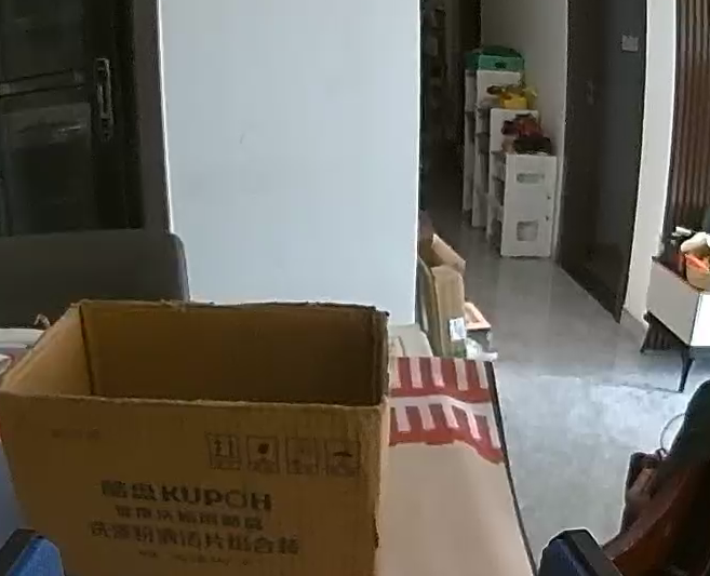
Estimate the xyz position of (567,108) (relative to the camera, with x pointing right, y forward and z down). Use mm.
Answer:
(1161, 3414, -983)

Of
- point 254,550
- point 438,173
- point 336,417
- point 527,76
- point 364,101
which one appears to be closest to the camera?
point 336,417

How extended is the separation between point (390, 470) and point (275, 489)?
0.204 metres

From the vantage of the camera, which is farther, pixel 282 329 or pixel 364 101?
pixel 364 101

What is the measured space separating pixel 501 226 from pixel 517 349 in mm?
1394

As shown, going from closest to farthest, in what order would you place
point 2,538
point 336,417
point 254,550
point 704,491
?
point 336,417, point 254,550, point 2,538, point 704,491

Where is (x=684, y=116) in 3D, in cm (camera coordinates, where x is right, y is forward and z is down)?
(126.4, 227.7, -67.3)

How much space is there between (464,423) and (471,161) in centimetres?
389.9

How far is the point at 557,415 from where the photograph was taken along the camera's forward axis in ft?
6.825

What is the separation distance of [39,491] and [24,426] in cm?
4.8

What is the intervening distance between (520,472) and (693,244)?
1.086 metres

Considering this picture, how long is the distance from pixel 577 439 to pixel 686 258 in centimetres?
78.2

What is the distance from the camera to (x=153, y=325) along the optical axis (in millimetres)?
478

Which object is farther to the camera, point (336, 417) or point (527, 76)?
point (527, 76)

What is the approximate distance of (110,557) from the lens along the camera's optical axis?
14.98 inches

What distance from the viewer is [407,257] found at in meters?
1.629

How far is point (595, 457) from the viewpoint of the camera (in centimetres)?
183.6

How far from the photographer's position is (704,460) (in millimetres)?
514

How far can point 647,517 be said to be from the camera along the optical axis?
51.6 centimetres

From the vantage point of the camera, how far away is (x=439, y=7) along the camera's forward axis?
5.054 meters

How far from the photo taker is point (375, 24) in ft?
4.745

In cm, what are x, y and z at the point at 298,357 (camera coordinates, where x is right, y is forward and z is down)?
(-4.1, 48.2, 5.0)
